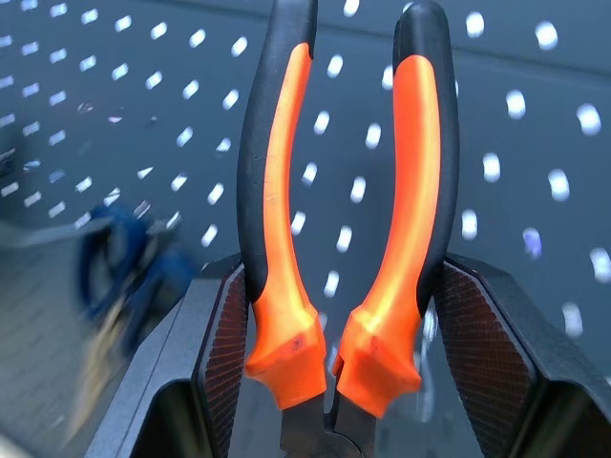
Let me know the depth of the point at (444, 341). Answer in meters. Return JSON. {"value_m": 0.090}
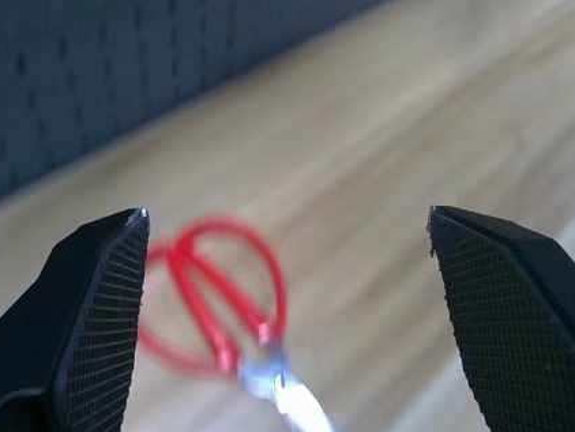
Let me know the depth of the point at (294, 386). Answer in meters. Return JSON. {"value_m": 0.281}
